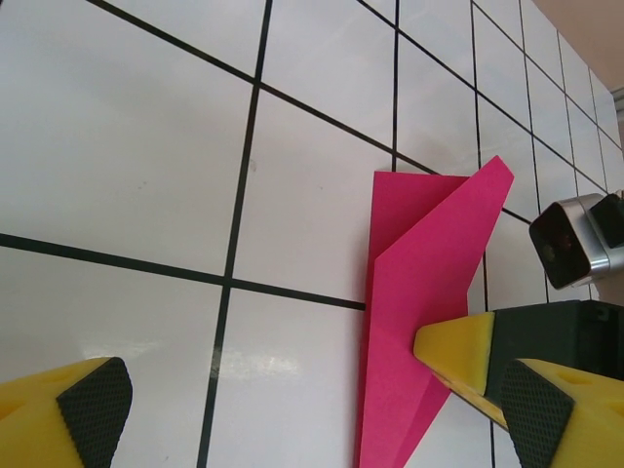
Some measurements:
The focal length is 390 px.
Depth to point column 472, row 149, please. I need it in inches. 12.1 inches.
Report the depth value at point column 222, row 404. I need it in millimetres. 152 millimetres.
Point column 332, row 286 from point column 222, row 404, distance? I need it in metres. 0.076 metres.
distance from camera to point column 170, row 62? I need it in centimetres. 16.6 centimetres.
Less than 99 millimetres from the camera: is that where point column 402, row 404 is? No.
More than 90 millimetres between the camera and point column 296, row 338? Yes.
